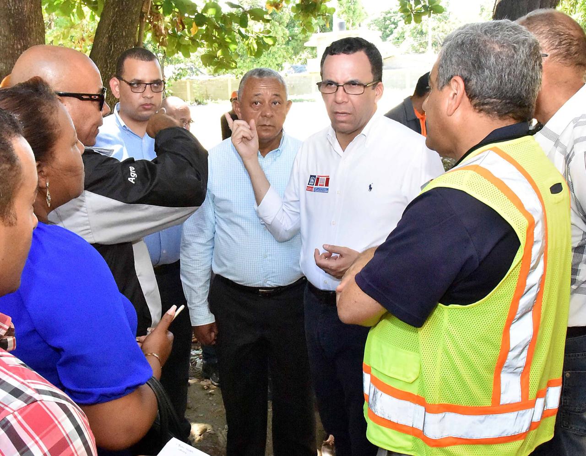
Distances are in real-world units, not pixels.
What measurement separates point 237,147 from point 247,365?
1.25 m

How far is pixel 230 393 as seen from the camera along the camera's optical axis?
9.98ft

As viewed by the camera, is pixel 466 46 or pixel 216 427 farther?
pixel 216 427

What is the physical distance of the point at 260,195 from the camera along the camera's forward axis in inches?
112

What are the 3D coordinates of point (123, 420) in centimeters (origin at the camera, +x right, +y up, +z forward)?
(-46, -52, 141)

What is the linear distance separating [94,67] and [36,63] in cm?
22

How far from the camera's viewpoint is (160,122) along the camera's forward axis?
254 cm

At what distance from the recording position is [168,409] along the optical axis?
61.7 inches

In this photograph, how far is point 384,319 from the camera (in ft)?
5.52

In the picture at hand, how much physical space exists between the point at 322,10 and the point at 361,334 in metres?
4.60

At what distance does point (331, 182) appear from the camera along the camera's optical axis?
2.70m

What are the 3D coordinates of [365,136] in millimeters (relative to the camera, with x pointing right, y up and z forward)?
(365, 462, 2635)

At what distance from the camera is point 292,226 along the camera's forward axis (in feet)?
9.62

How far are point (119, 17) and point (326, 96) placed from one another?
115 inches

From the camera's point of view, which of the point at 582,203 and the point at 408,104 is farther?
the point at 408,104

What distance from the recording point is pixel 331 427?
2730 mm

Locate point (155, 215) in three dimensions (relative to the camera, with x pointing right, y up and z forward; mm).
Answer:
(-584, 55, 2215)

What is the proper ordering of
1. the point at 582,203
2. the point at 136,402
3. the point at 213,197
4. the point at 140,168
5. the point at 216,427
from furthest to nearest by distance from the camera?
the point at 216,427, the point at 213,197, the point at 140,168, the point at 582,203, the point at 136,402

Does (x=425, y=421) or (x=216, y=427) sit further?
(x=216, y=427)

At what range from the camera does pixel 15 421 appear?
76cm

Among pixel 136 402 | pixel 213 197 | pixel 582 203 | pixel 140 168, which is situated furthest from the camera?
pixel 213 197

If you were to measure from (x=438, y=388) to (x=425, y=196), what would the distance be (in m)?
0.56

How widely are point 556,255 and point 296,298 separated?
5.56 ft
